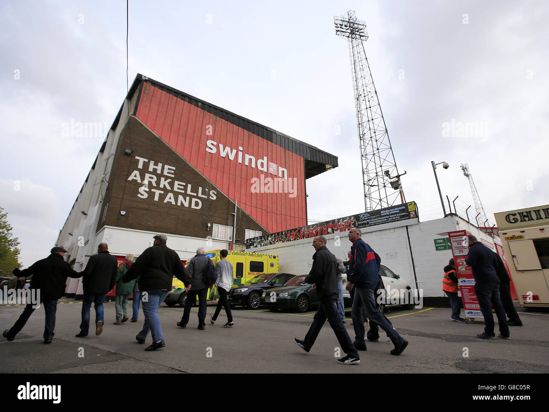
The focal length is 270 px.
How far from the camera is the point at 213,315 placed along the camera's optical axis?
270 inches

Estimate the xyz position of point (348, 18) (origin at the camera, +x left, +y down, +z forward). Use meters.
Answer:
(-8.58, -21.68, 31.83)

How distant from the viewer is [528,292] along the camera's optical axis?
27.9 feet

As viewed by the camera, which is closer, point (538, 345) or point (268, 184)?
point (538, 345)

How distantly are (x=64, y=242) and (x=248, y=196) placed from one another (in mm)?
43260

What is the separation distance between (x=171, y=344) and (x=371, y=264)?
339 cm

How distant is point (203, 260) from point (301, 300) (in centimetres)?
459

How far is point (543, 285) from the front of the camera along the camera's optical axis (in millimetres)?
8266

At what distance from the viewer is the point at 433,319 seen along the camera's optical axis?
7829 mm

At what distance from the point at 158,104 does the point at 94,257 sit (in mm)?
23171

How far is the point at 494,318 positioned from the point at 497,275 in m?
2.95

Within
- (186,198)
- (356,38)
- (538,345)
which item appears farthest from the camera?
(356,38)

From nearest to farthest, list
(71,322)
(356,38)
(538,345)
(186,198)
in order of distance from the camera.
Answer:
(538,345) → (71,322) → (186,198) → (356,38)

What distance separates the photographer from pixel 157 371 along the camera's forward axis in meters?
2.91

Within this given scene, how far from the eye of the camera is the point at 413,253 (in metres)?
12.3

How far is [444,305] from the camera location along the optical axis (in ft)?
36.3

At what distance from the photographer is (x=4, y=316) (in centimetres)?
864

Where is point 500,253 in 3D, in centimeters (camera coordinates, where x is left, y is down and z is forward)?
(-1484, 313, 1806)

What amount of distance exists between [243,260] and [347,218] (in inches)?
247

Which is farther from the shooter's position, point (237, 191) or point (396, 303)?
point (237, 191)

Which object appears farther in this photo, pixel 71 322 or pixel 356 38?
pixel 356 38

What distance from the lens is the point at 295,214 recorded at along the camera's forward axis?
107 feet
